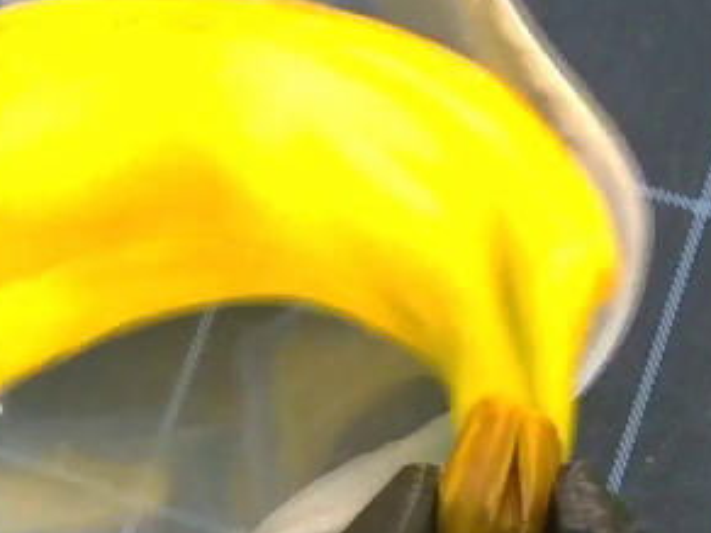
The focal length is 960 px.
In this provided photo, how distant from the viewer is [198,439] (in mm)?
230

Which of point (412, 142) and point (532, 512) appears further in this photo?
point (412, 142)

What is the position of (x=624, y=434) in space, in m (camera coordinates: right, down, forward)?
(0.061, 0.038, 0.210)

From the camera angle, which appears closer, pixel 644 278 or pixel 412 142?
pixel 412 142

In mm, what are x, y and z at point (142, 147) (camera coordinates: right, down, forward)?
(-33, -19, 164)

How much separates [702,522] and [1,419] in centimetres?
16.7

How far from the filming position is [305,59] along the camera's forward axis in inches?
6.13

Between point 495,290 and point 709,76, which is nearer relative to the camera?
point 495,290

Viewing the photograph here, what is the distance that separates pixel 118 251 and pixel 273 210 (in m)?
0.033

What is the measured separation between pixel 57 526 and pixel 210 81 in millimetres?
124

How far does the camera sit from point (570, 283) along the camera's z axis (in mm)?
140

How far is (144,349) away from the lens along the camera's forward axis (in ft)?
0.778

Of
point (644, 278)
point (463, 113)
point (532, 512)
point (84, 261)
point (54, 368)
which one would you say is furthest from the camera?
point (54, 368)

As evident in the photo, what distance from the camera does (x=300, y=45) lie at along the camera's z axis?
156 millimetres

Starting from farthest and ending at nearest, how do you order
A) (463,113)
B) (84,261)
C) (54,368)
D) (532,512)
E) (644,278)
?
(54,368) > (644,278) > (84,261) > (463,113) > (532,512)

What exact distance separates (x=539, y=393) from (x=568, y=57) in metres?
0.123

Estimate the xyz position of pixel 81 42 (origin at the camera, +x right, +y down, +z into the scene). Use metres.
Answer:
(-0.043, -0.036, 0.169)

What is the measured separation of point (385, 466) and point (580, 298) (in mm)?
91

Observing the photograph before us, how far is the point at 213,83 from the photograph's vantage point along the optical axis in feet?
0.525

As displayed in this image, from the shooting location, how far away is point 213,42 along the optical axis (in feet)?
0.529

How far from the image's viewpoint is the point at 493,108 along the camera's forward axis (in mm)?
151

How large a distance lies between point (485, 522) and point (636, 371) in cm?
10.1

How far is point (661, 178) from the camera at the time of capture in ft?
0.728
